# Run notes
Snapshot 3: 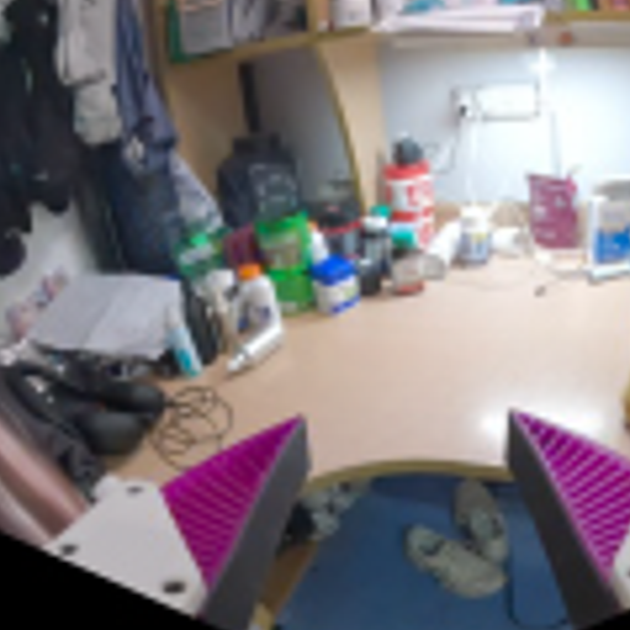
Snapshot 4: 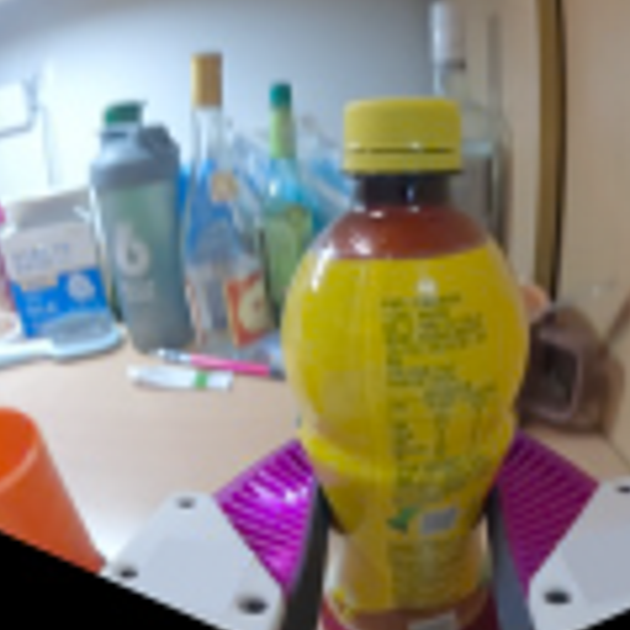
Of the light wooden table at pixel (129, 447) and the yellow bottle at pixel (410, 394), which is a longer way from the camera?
light wooden table
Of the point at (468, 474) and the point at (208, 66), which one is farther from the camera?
point at (208, 66)
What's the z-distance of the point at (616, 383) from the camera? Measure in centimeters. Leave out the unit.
25.7
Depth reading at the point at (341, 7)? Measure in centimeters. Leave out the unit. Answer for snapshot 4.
56.5
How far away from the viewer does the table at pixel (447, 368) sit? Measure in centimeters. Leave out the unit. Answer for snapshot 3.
61.7
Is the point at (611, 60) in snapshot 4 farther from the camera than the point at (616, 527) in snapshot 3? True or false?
True
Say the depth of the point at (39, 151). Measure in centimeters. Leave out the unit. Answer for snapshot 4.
63.8
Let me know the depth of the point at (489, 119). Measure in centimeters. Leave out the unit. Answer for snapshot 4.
33.5
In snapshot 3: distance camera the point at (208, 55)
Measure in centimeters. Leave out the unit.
79.2
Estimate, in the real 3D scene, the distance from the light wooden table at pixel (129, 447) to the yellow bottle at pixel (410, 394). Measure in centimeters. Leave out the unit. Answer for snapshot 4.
30.0
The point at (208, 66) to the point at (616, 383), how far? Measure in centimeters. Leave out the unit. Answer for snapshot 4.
39.5
